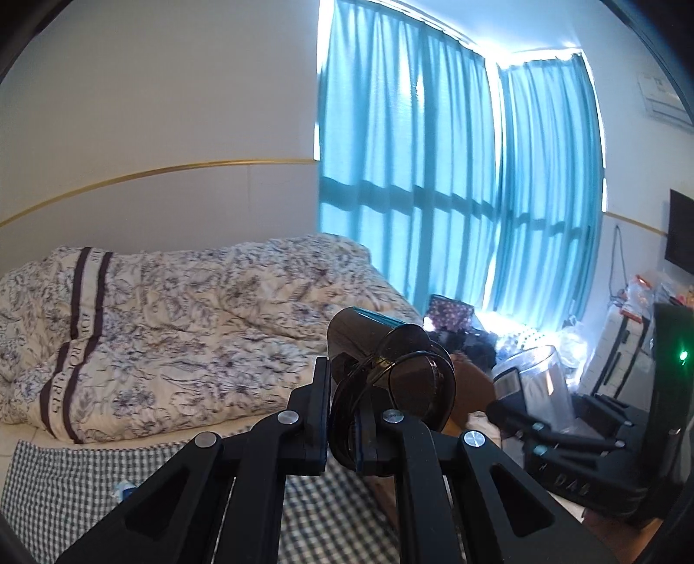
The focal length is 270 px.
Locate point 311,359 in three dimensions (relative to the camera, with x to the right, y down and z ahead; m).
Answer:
(-0.054, 0.133, 0.568)

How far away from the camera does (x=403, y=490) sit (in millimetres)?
52

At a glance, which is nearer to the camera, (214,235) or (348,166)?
(214,235)

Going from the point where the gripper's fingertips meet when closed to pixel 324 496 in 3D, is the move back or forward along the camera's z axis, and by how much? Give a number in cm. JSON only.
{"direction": "forward", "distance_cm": 20.9}

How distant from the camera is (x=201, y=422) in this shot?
17.61 inches

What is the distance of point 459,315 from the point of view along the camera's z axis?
1907 mm

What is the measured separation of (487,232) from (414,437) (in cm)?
229.2

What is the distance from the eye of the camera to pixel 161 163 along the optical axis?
2.853 ft

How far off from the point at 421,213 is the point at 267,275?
1.257 m

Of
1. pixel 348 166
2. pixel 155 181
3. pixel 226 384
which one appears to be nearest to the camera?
pixel 226 384

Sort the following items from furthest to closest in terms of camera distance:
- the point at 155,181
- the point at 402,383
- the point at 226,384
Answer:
the point at 155,181
the point at 226,384
the point at 402,383

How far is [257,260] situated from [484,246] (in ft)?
6.261

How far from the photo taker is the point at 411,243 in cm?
165.0

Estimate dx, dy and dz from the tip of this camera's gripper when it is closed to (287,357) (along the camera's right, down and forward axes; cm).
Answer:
(-10.7, 9.5, 43.9)

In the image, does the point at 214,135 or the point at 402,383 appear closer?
the point at 402,383

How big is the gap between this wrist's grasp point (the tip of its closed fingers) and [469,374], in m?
0.381

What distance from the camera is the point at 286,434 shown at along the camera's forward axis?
0.073 m

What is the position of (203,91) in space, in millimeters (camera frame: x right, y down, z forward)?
(-598, -928, 817)

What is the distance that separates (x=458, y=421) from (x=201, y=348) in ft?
1.982

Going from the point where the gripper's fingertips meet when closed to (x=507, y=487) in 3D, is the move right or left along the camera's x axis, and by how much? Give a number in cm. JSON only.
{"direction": "right", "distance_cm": 4.5}

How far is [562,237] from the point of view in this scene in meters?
1.415

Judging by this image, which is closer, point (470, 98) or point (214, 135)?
point (214, 135)

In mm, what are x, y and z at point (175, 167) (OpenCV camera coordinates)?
(-698, -565, 906)

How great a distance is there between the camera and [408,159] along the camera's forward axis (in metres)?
1.420

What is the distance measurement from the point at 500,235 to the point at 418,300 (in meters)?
0.964

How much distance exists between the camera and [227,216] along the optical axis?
108.9cm

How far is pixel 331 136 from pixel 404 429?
1444 millimetres
